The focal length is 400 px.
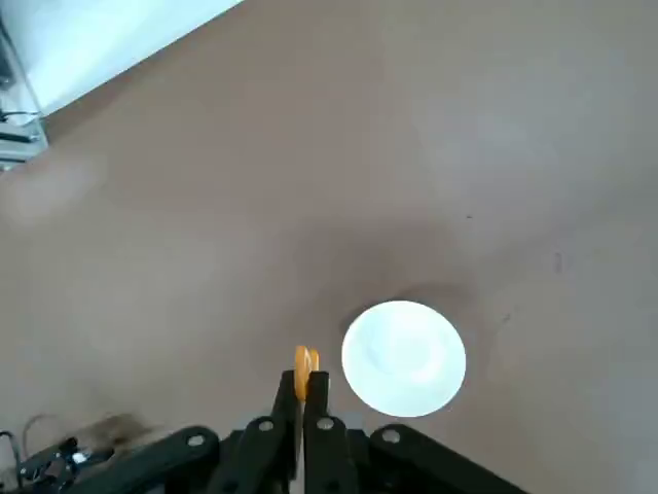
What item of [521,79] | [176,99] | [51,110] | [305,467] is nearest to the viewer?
[305,467]

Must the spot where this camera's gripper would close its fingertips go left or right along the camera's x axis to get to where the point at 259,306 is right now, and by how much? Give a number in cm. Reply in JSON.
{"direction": "left", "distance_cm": 7.4}

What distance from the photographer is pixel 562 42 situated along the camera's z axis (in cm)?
36.3

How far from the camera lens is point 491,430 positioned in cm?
42.6

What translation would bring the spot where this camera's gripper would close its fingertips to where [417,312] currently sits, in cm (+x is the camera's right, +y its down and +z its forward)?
(9.5, 0.8, 23.9)

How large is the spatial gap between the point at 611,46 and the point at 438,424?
407 millimetres

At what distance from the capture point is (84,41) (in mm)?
465

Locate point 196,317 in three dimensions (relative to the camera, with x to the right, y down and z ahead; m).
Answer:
(-0.162, 0.084, 0.483)

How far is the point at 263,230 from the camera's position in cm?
45.0

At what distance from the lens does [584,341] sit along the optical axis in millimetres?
395

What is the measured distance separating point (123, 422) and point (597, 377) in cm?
56.9

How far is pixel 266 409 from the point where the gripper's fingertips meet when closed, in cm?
35.9

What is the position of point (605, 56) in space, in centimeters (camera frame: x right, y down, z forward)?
(24.8, -17.4, 35.7)

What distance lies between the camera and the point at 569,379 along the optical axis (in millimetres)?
403

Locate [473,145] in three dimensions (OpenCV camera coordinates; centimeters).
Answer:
(14.2, -10.2, 39.3)

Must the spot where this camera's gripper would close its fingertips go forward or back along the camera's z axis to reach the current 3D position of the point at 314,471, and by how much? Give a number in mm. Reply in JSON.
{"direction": "back", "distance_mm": 73}

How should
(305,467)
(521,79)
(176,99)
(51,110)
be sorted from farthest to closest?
(51,110)
(176,99)
(521,79)
(305,467)

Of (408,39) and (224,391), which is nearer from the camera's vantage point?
(408,39)

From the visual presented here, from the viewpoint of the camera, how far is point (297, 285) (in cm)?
45.0

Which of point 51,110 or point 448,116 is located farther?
point 51,110

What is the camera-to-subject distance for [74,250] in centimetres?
50.7

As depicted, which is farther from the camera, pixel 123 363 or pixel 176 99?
pixel 123 363

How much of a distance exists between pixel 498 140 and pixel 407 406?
278 mm

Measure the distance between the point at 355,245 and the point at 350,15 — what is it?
0.233 meters

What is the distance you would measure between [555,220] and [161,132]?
43.5 cm

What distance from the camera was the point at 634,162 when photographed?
0.364 metres

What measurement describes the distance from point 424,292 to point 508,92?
0.701 ft
